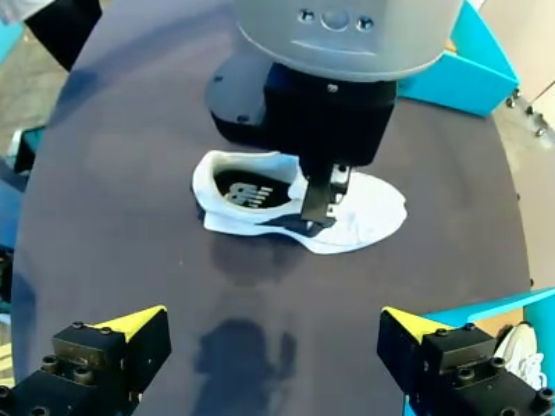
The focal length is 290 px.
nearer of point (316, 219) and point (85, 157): point (316, 219)
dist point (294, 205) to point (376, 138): 6.9 in
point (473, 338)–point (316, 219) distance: 5.1 in
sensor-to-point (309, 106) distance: 5.4 in
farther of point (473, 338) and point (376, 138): point (376, 138)
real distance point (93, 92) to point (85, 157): 5.8 in
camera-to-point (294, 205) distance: 12.7 in
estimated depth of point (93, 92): 17.9 in
